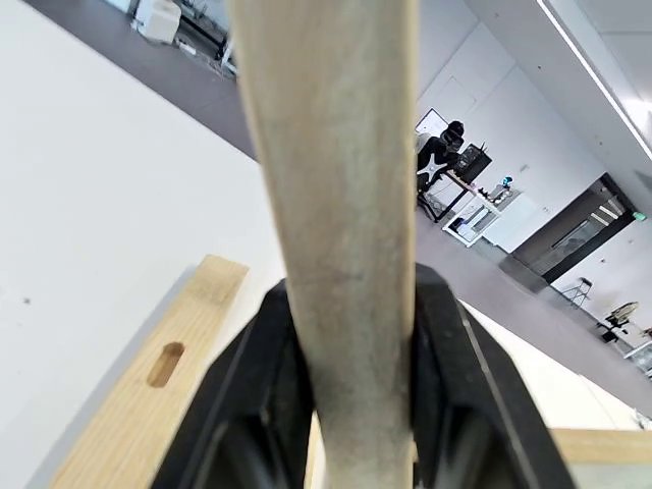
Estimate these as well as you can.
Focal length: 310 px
Query: Which lies at a shorter distance from the camera: pixel (372, 369) or pixel (18, 328)? Use a full sentence.
Result: Measured from the camera, the closer of pixel (372, 369) and pixel (18, 328) is pixel (372, 369).
Query: Which of pixel (37, 391) or pixel (304, 344) is the shorter distance from the camera? Use a full sentence.
Result: Between pixel (37, 391) and pixel (304, 344), the one more in the foreground is pixel (304, 344).
Query: Let me know the depth of pixel (388, 245). (in cm) Round it. Tell me briefly.
Result: From the lens, pixel (388, 245) is about 5 centimeters away.
Query: If I drew a straight line from pixel (37, 391) to pixel (363, 412), how long would it be in cm? Round it. Use a full sentence.
Result: In the real scene, pixel (37, 391) and pixel (363, 412) are separated by 18 centimeters, point to point.
Query: Tell me the distance from the camera to pixel (363, 412). (in cm) Round it. Tell me briefly.
Result: Pixel (363, 412) sits 7 centimeters from the camera.
Query: Give the depth of pixel (378, 376) relative to the camera. (in cm) Round it. Tell me briefly.
Result: The z-distance from the camera to pixel (378, 376) is 6 centimeters.
